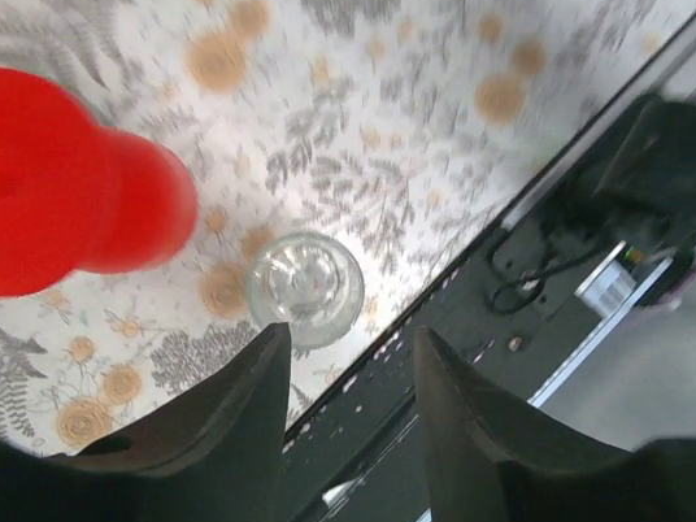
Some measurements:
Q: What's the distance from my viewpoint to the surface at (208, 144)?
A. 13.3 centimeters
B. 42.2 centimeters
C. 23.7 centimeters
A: B. 42.2 centimeters
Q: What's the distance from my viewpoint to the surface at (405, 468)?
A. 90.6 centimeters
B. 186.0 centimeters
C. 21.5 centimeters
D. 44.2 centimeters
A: D. 44.2 centimeters
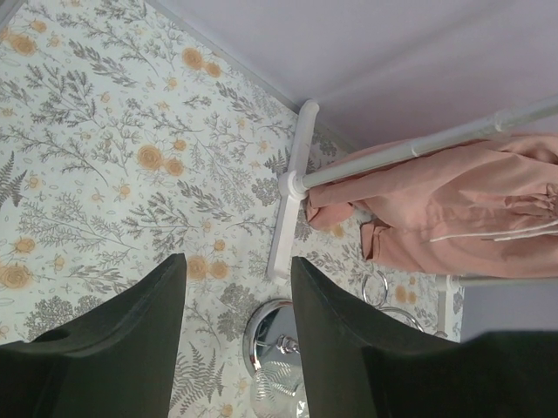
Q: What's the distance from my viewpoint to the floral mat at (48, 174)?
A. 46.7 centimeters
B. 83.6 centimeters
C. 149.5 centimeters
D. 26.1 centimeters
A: A. 46.7 centimeters
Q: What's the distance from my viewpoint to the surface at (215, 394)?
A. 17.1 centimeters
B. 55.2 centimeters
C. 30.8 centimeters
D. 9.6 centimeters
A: B. 55.2 centimeters
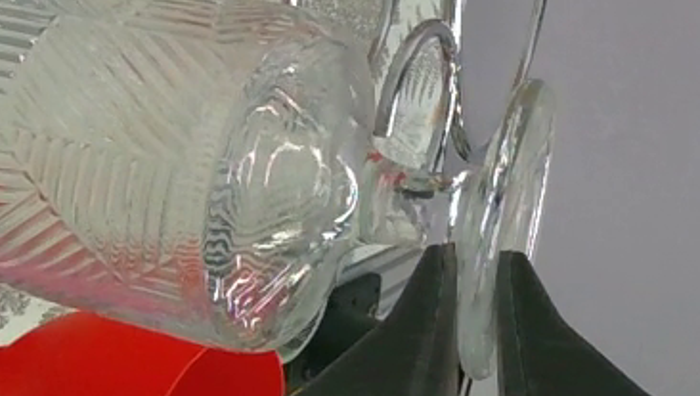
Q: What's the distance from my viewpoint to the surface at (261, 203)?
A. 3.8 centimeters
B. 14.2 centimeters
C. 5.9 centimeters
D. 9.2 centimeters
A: B. 14.2 centimeters
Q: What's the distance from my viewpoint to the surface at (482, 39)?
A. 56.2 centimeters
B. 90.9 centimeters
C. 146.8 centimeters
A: B. 90.9 centimeters
